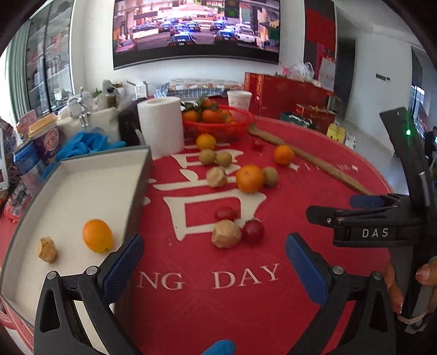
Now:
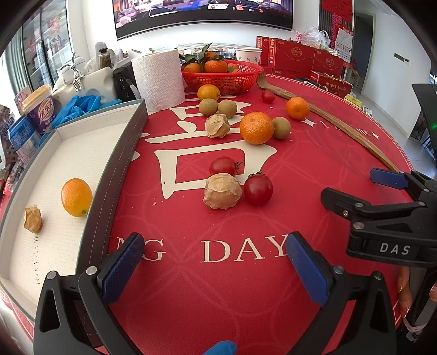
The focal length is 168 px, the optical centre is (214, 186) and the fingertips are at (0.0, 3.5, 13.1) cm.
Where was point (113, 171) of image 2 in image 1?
[130, 214]
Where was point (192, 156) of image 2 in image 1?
[197, 204]
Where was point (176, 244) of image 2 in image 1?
[192, 276]
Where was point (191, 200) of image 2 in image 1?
[200, 242]
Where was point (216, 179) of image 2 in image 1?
[222, 226]
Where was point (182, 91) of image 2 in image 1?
[182, 139]
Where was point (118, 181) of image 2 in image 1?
[135, 224]
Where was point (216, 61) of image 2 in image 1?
[212, 111]
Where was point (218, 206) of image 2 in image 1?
[223, 246]
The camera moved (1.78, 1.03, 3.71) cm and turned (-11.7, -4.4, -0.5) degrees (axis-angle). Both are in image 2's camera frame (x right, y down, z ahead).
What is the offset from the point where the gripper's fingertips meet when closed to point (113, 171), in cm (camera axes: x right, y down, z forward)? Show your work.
Same point in image 1: (130, 214)
Lens distortion: too large to triangulate
Depth ≈ 13.0 cm
Right of the camera ≈ -9.0 cm
Down from the camera ≈ -1.4 cm
From the fingertips = (right, down, depth) - fingertips = (-9.0, -1.4, 13.0) - (0.0, 3.5, 13.1) = (-9.0, -4.9, -0.1) cm
Would closing now pinch that exact spot? no
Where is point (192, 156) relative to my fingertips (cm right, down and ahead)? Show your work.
Same point in image 1: (197, 204)
Lens distortion: small
With the camera's turn undone = (197, 204) rotated by (11.7, 4.4, 0.5) degrees = (210, 169)
Shift in x = 210 - 192 = 18 px
Pixels from centre = 210 - 214 = -4 px
Depth = (focal length * move right - pixels from centre * move ahead) / shift = (168 * 1.78 - (-4) * 3.71) / 18 = (299.04 - (-14.84)) / 18 = 313.88 / 18 = 17.4 cm
Right of the camera = (x - centre x) * depth / focal length = (192 - 214) * 17.4 / 168 = -2.3 cm
Down from the camera = (y - centre y) * depth / focal length = (156 - 186) * 17.4 / 168 = -3.1 cm
From the fingertips = (right, down, depth) - fingertips = (-2.3, -3.1, 17.4) - (0.0, 3.5, 13.1) = (-2.3, -6.6, 4.3) cm
Would closing now pinch that exact spot? no
